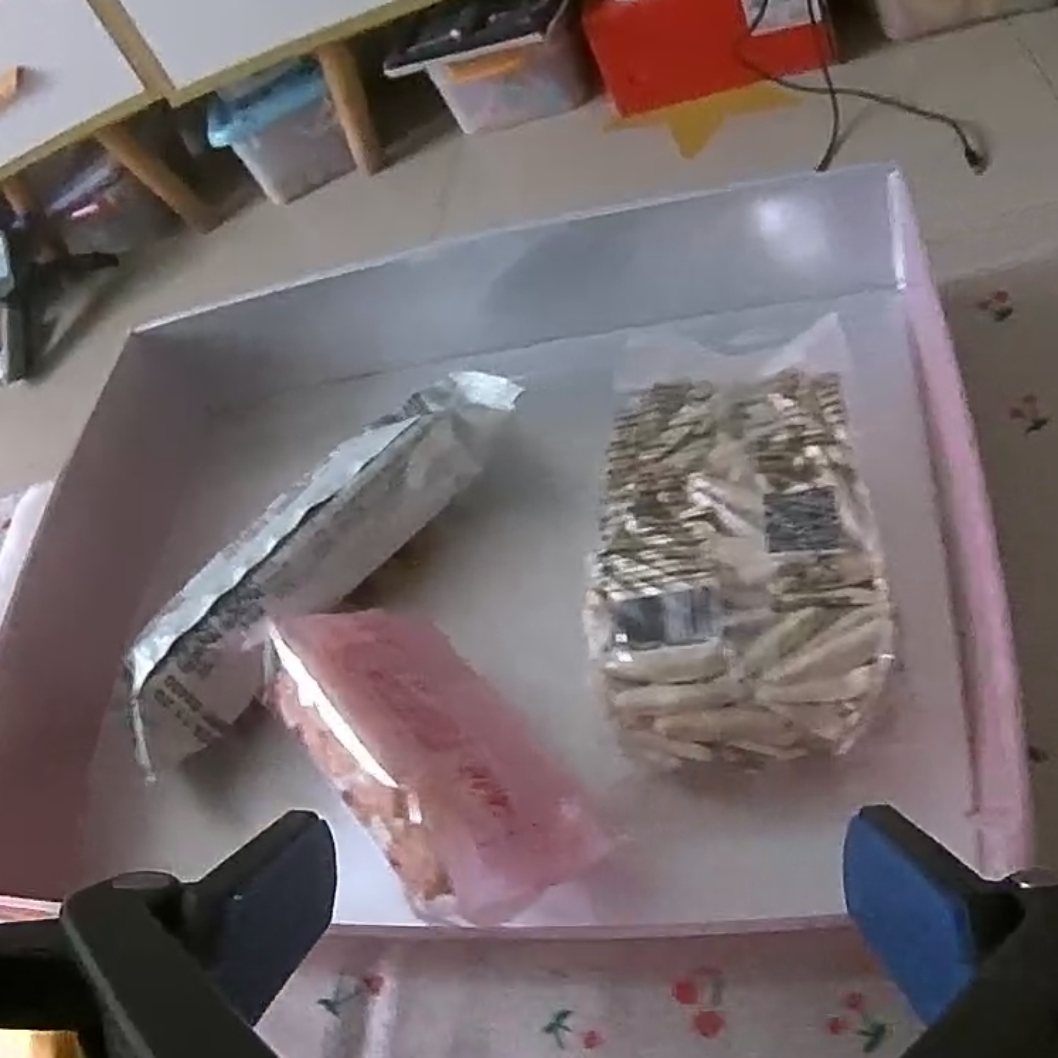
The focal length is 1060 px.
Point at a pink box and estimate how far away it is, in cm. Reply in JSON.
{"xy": [956, 445], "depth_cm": 21.7}
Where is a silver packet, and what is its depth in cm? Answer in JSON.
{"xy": [320, 545], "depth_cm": 26.4}
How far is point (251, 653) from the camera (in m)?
0.259
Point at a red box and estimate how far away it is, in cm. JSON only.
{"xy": [711, 27], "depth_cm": 89.5}
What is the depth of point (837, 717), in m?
0.208
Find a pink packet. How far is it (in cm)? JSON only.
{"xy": [435, 745], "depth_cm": 21.1}
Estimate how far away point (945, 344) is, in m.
0.220
